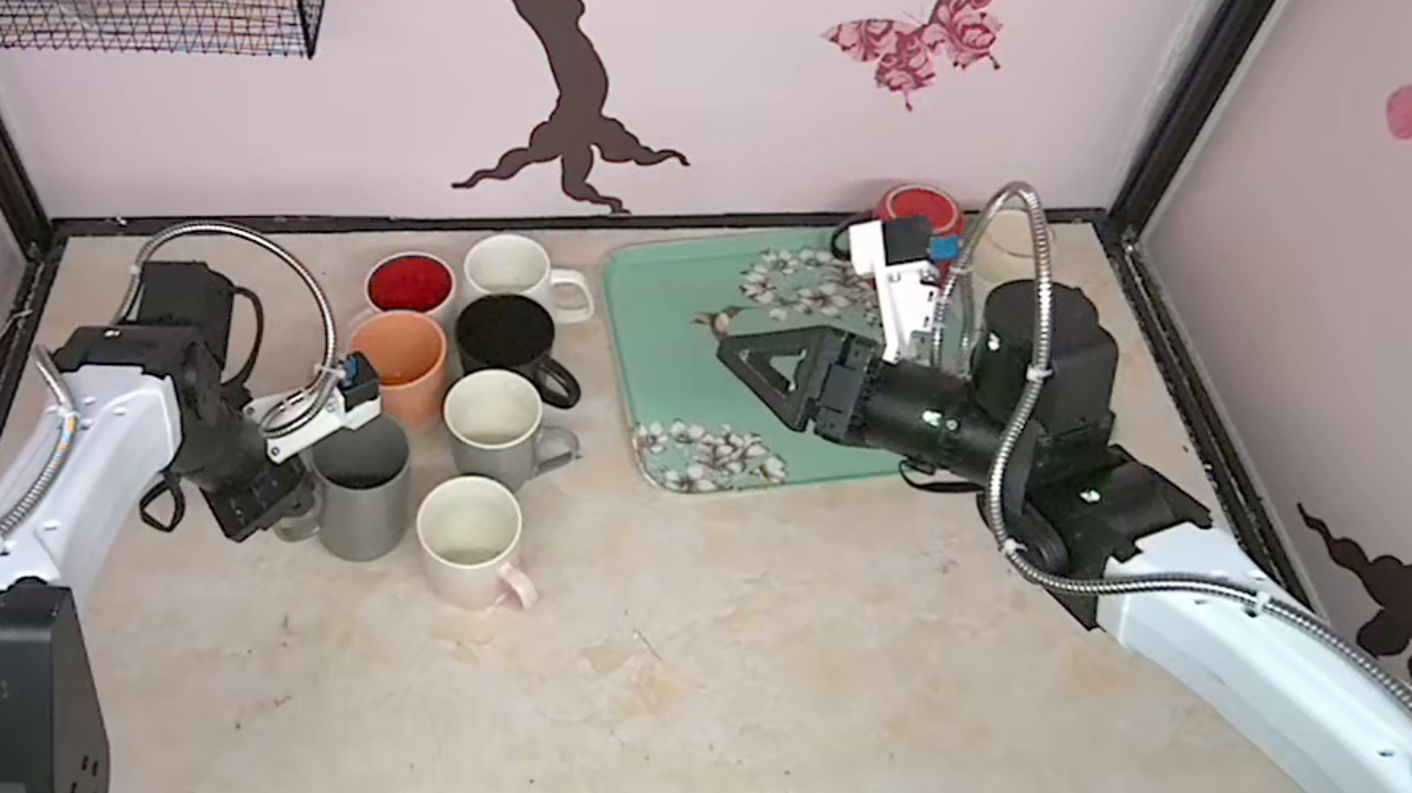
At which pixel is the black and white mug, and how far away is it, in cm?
(495, 332), 101.6 cm
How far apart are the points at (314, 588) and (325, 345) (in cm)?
27.1
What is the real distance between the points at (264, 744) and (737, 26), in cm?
76.7
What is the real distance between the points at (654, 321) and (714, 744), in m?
0.423
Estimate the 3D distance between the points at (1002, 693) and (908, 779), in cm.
11.2
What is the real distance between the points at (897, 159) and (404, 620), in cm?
70.8
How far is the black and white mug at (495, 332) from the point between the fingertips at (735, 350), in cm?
30.1
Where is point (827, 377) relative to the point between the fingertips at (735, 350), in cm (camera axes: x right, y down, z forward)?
4.0, 1.5, -8.3
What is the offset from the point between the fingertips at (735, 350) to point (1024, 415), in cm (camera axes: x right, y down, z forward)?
12.4, 3.1, -16.2
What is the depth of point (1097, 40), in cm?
115.0
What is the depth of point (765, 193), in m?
1.252
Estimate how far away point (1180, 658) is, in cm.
54.8
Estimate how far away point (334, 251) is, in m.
1.204
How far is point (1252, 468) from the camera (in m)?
1.095
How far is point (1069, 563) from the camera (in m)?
0.598
